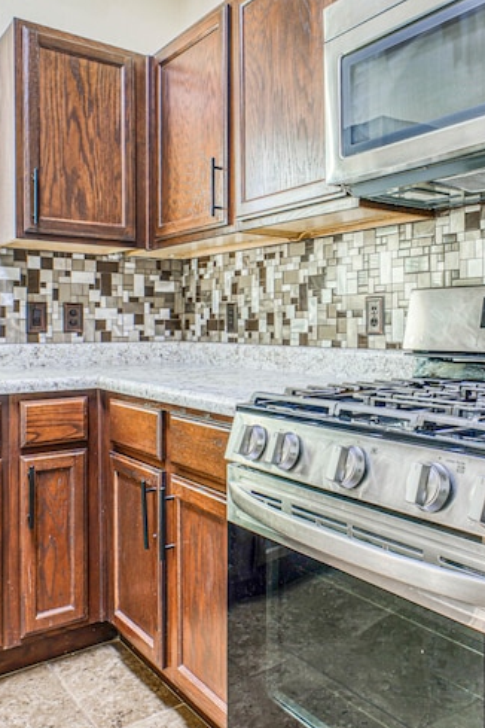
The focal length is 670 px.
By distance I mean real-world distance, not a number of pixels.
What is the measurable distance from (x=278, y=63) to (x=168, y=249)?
0.99 meters

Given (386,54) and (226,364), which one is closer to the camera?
(386,54)

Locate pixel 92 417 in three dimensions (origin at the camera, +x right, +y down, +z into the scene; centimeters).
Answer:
(-48, 17, 227)

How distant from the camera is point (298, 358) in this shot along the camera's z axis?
7.72ft

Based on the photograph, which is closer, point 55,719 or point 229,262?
point 55,719

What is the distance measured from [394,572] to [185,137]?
6.33ft

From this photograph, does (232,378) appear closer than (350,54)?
No

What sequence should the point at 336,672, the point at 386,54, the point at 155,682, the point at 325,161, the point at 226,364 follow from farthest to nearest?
the point at 226,364
the point at 155,682
the point at 325,161
the point at 386,54
the point at 336,672

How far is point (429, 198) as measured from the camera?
1757mm

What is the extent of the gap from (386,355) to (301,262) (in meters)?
0.60

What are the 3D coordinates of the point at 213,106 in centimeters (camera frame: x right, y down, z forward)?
(-9, -89, 231)

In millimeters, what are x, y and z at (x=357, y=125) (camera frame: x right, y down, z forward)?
(286, -588, 1611)

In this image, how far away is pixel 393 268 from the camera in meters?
2.03

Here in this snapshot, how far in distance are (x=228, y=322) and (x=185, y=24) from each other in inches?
59.0

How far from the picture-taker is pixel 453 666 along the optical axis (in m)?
0.96

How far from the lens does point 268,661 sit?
135 cm

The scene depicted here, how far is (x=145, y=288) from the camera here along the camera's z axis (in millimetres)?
3107

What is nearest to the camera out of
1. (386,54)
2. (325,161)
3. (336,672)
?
(336,672)

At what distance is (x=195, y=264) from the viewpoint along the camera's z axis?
3.10m

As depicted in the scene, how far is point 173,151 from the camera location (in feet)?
8.47

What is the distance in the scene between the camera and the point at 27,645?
7.34 feet

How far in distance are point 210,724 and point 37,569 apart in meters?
0.73

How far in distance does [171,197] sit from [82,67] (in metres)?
0.58
